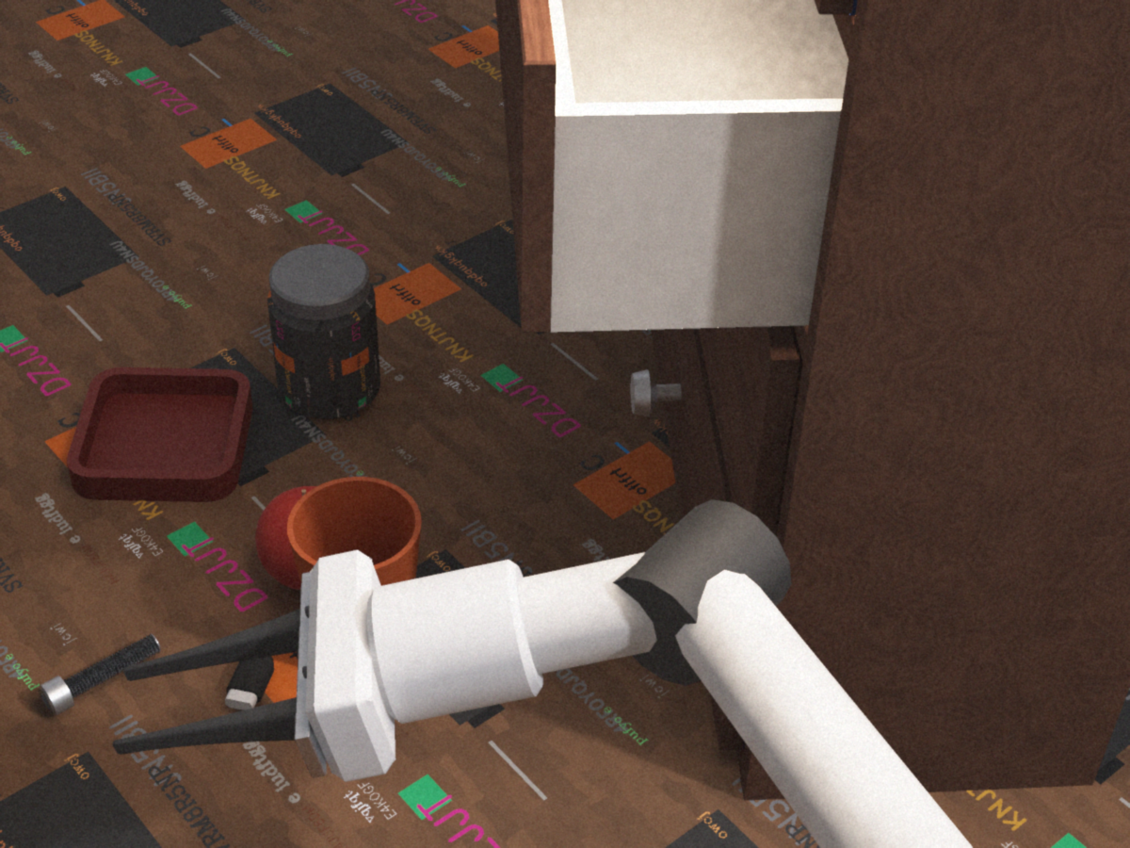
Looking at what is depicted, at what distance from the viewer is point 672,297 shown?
71.1cm

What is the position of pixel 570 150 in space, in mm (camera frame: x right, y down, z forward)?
(2, -103, 660)

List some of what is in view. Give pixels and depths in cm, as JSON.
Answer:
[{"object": "bolt", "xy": [96, 674], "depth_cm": 95.0}, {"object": "plug", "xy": [249, 682], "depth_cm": 94.8}]

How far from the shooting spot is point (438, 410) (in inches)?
44.50

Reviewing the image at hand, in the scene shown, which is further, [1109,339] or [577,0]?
[577,0]

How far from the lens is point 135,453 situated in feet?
3.576

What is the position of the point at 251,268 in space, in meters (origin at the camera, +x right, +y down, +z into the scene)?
(-0.221, -0.110, 1.236)

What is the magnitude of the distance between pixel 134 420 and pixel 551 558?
0.944ft

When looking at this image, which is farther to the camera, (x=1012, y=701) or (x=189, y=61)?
(x=189, y=61)

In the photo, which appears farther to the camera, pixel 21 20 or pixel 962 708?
pixel 21 20

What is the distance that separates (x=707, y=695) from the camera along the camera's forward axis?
0.964 meters

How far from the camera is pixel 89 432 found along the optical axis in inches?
42.85

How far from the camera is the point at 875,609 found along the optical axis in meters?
0.817

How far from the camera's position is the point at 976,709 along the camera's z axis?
874 millimetres

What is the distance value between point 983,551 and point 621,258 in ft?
0.756

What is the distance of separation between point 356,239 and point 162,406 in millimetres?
214

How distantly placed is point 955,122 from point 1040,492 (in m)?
0.205

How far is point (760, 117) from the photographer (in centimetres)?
65.6
